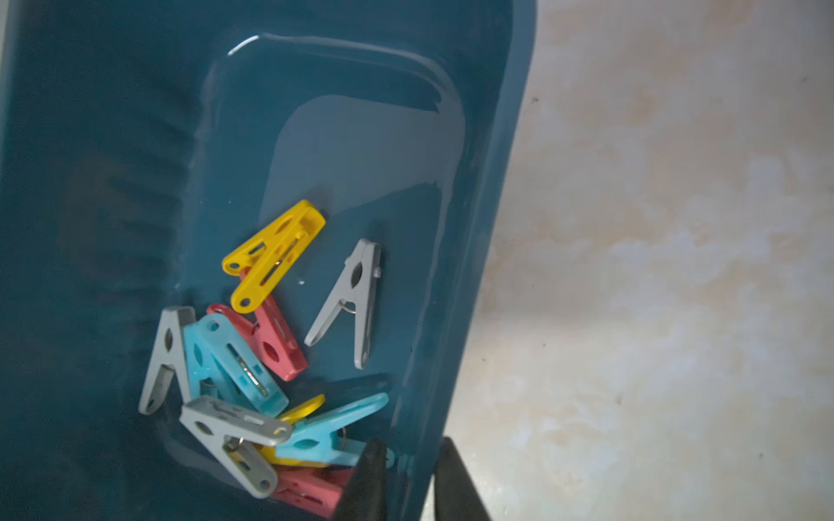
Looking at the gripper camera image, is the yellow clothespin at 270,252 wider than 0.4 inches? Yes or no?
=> Yes.
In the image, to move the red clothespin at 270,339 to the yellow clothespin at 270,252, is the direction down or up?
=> Up.
